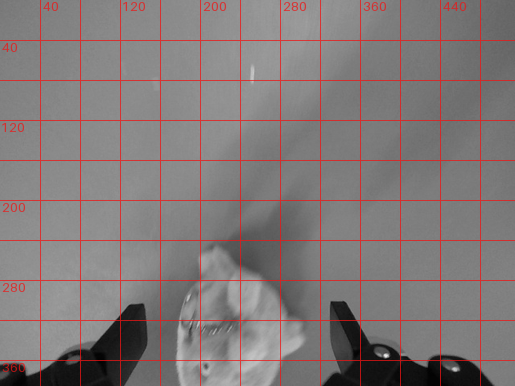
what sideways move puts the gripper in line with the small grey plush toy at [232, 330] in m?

0.006 m left.

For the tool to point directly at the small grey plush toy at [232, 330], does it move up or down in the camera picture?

Down.

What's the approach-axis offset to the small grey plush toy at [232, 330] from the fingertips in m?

0.038 m.

